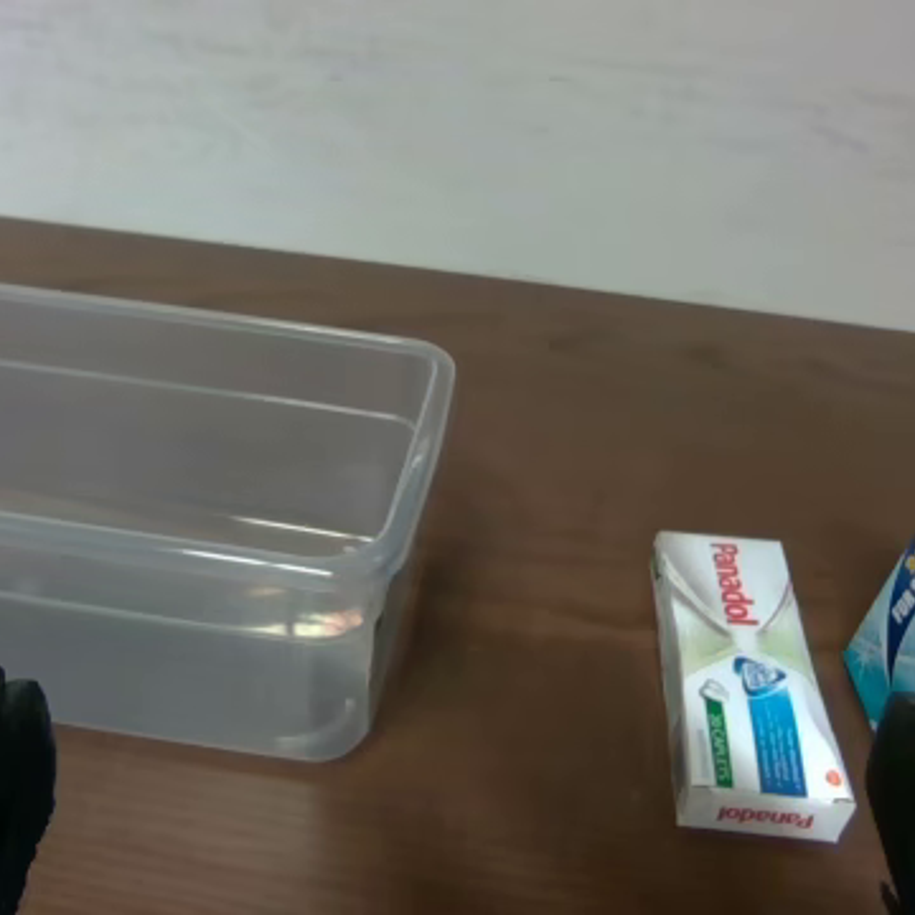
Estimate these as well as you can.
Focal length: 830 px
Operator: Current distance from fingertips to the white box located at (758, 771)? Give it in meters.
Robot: 0.197 m
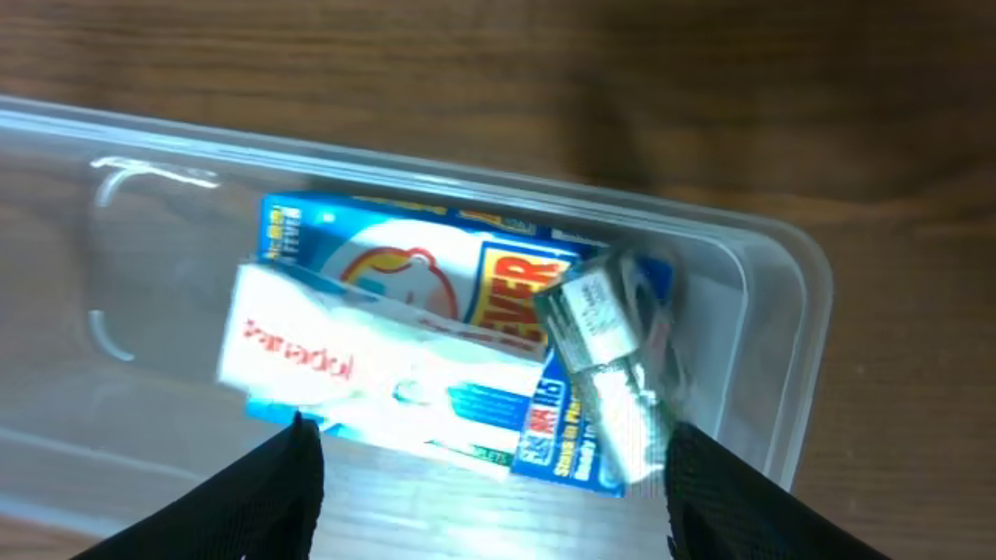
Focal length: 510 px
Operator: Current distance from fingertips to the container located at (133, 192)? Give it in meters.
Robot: 0.255 m
